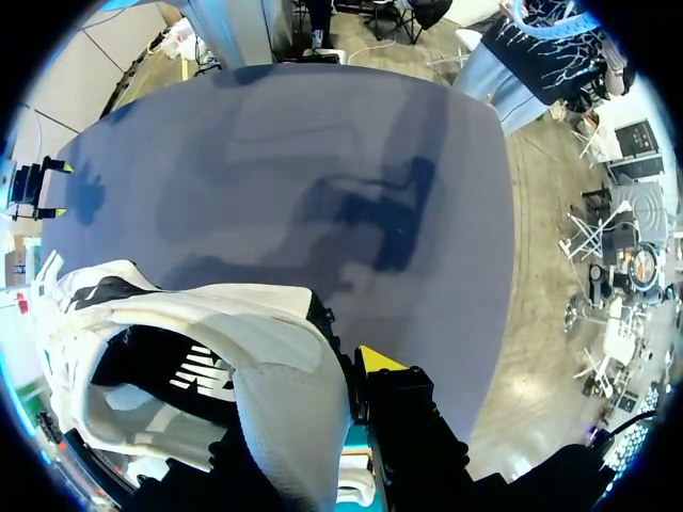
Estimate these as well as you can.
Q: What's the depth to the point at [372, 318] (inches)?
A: The camera is 14.1 in from the point at [372, 318].
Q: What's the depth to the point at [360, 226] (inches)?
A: The camera is 13.9 in from the point at [360, 226].
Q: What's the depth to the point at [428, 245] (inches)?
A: The camera is 14.3 in from the point at [428, 245].
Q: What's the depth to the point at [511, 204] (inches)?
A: The camera is 15.0 in from the point at [511, 204].
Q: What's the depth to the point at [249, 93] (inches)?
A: The camera is 13.0 in from the point at [249, 93].
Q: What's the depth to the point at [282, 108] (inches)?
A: The camera is 13.3 in from the point at [282, 108].
